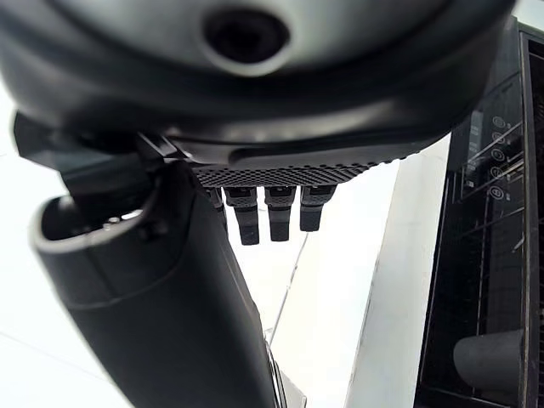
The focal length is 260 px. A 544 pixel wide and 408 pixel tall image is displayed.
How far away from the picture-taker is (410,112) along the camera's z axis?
0.173ft

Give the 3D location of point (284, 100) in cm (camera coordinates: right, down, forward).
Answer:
(0.3, -2.1, 4.9)

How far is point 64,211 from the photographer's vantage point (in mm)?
54

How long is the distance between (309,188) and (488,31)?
0.366 ft

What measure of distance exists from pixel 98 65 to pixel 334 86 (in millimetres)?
40

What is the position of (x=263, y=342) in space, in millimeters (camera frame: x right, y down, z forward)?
(-3, 42, 84)

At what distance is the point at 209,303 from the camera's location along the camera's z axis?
6.0 cm

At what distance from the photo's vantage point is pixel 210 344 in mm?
61

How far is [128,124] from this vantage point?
0.049 metres

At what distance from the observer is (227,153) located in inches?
2.37

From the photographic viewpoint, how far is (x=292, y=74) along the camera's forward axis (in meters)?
0.046

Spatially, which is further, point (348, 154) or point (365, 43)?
point (348, 154)

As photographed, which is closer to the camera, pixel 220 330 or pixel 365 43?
pixel 365 43

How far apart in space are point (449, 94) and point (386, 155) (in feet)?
0.061

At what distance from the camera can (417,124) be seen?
5.5 cm

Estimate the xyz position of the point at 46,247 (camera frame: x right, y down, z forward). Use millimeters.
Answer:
(-42, 7, 47)

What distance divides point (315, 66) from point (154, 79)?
0.092 feet

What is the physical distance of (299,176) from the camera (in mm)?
103

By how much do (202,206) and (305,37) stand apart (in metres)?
0.040
